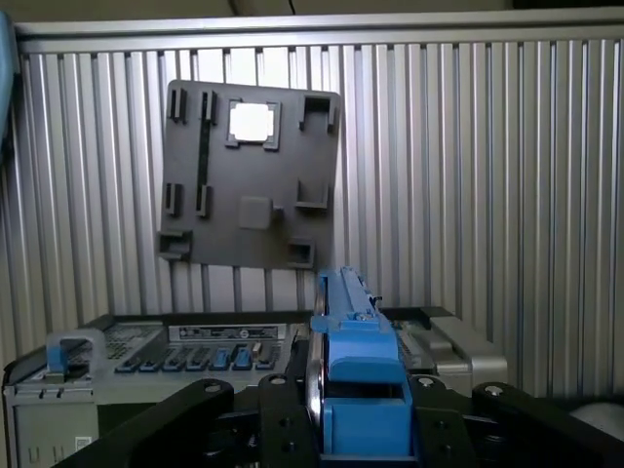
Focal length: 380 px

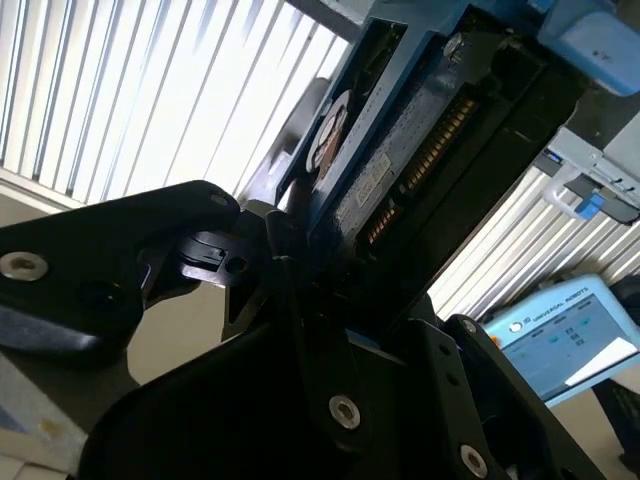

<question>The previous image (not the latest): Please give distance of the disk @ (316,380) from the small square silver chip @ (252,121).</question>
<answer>The distance is about 15.3 inches.</answer>
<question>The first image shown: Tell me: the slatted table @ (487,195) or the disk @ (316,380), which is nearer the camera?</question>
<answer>The disk is closest.</answer>
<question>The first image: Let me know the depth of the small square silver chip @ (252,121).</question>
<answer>It's about 17.4 inches away.</answer>
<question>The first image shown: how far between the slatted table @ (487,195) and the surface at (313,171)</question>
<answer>They're about 8.6 inches apart.</answer>
